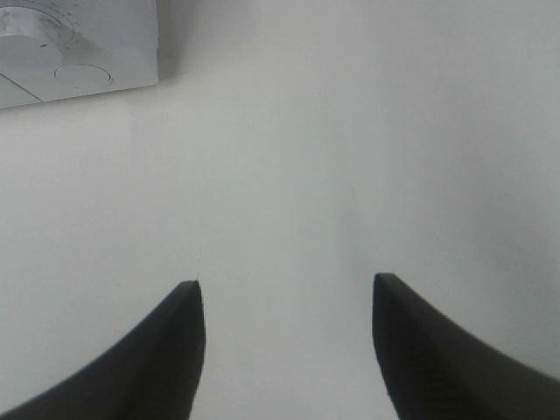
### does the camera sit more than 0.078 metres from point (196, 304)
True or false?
True

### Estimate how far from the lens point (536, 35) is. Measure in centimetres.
Approximately 35.6 centimetres

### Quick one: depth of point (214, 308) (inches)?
Approximately 12.8 inches

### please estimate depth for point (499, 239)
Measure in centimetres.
Approximately 32.7 centimetres

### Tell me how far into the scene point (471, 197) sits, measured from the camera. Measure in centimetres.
Approximately 33.4 centimetres

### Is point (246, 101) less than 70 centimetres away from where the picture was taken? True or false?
True

